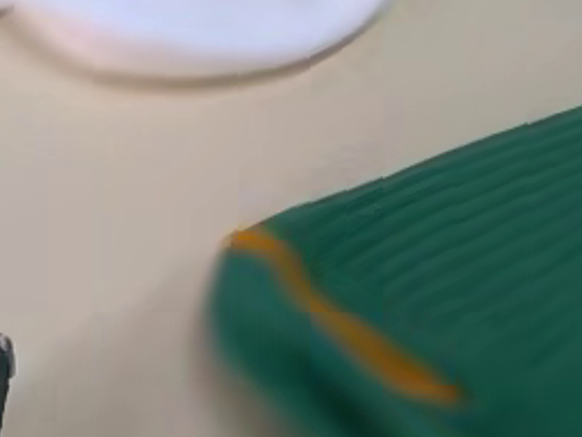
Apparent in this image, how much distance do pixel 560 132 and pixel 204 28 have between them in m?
0.075

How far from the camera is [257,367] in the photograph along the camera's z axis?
137mm

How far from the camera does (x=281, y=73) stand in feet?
0.620

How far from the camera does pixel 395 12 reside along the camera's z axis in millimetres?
209

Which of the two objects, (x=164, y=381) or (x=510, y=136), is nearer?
(x=164, y=381)

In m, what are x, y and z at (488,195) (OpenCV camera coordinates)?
(0.035, -0.004, 0.167)

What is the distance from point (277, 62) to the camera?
0.190 m

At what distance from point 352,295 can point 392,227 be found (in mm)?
17

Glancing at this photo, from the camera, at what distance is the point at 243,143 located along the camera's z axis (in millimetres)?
174

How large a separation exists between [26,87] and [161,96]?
2.7cm

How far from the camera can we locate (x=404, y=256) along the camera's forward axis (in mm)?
155

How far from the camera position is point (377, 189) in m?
0.165

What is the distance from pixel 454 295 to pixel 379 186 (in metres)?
0.026

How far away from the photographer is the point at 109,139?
171 millimetres

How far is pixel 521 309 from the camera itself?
15.2 centimetres

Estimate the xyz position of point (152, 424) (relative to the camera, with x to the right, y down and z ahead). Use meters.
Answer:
(-0.020, 0.030, 0.129)

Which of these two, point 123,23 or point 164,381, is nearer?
point 164,381

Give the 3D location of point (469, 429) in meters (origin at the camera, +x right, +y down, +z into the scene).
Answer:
(0.027, 0.031, 0.135)

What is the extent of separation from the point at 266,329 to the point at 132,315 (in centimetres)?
2.2

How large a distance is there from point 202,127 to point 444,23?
6.6 centimetres

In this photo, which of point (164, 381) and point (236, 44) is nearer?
point (164, 381)
